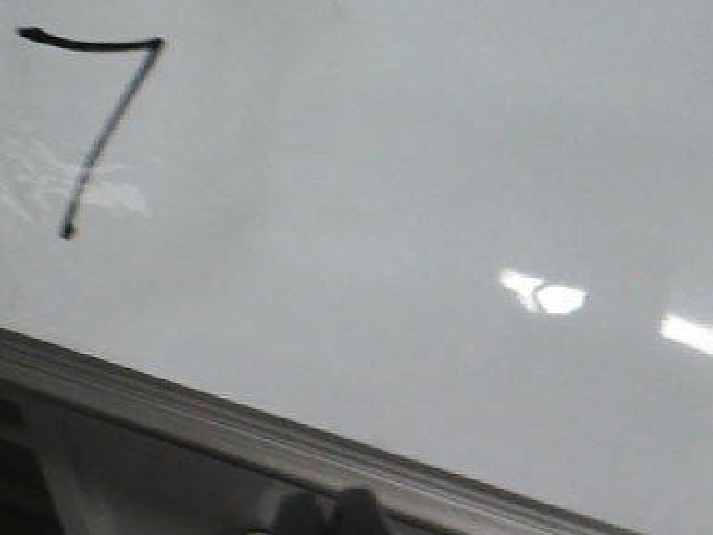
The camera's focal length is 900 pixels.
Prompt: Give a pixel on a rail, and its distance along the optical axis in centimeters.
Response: [512, 519], 27.1 centimeters

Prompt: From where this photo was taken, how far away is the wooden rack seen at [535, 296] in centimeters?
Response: no wooden rack in this image

